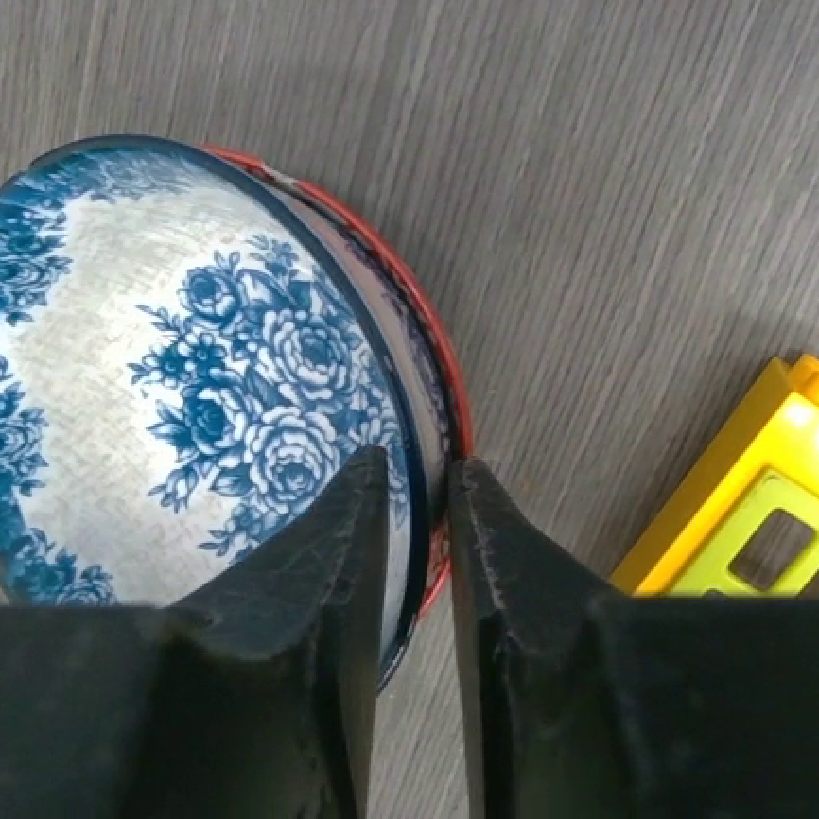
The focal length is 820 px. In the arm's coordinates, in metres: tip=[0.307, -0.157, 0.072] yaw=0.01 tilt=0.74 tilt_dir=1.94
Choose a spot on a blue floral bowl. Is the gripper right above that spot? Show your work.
Blue floral bowl: pixel (173, 365)
Where the gripper would land: (493, 402)
Gap right in the picture: about -0.061 m
Gap up in the picture: about 0.014 m
Picture right, in the arm's axes = (cos(yaw), sin(yaw)) = (cos(0.01), sin(0.01)) = (1.000, 0.010)
Picture up, in the arm's axes = (-sin(yaw), cos(yaw)) = (-0.010, 1.000)
Move = gap right * picture right + gap up * picture up = -0.061 * (1.000, 0.010) + 0.014 * (-0.010, 1.000) = (-0.061, 0.013) m
New position = tip + move = (0.307, -0.157) + (-0.061, 0.013) = (0.246, -0.144) m
Length of the move = sqrt((-0.061)^2 + 0.013^2) = 0.062 m
Lined up (within 0.02 m)? 0.062 >= 0.02, so no
